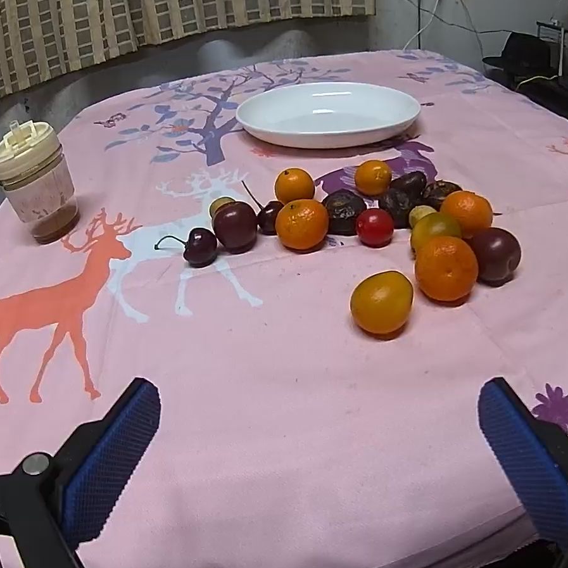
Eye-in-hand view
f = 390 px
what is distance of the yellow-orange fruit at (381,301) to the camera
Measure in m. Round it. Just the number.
0.23

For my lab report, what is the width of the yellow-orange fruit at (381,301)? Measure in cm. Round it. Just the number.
4

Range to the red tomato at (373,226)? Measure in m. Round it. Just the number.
0.30

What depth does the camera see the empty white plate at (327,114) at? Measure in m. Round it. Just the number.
0.55

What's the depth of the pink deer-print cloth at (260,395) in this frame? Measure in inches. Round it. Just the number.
8

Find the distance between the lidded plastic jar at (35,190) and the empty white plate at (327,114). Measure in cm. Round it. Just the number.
41

